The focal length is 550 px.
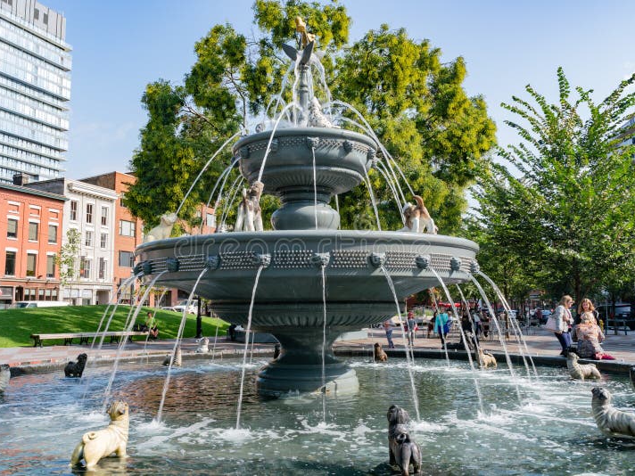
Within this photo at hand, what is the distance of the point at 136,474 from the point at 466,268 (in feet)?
16.6

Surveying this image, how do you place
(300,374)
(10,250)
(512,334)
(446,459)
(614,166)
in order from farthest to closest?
(10,250)
(512,334)
(614,166)
(300,374)
(446,459)

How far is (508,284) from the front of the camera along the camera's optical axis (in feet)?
148

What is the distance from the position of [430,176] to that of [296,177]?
51.8ft

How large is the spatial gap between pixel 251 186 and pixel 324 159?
3.99 feet

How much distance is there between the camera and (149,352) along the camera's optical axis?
15.0m

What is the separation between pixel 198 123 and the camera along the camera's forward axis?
27.0m

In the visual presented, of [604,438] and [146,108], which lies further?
[146,108]

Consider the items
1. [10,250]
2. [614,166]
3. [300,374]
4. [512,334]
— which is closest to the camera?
[300,374]

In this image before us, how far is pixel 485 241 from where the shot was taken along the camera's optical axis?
23.0 metres

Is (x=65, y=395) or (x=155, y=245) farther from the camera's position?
(x=65, y=395)

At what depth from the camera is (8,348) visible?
1878 cm

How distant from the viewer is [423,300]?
2530 inches

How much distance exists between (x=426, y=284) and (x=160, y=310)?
28.9 meters

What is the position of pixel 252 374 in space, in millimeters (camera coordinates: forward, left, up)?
(11316, 1336, -2828)

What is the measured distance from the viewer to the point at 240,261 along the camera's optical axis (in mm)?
6763

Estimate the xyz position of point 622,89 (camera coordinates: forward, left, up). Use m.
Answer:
(20.37, -11.20, 5.46)

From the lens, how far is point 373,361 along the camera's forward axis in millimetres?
13955

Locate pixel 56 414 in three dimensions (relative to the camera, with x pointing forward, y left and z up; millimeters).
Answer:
(7268, 3482, -2351)

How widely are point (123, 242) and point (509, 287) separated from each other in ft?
137

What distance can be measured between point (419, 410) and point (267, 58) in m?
20.9

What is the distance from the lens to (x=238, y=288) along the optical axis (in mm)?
7308

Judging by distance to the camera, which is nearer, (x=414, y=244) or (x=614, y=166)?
(x=414, y=244)
